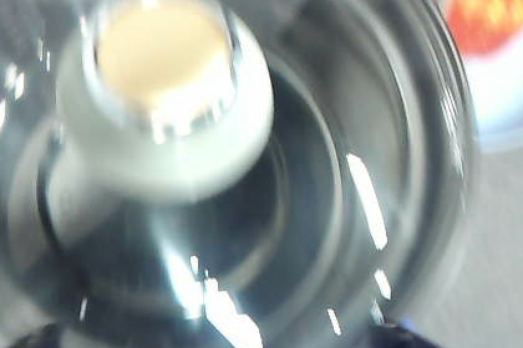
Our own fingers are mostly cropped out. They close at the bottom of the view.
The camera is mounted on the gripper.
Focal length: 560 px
From the jaws, how far left or right is the lid near [177, 143]? Roughly is fine.
Left 13 mm.
depth from camera for the lid near [177, 143]
Roughly is fine.
Approx. 173 mm.
wrist cam: the lid near [177, 143] above or below the jaws' center line, how far
Roughly is fine.
Up 34 mm.
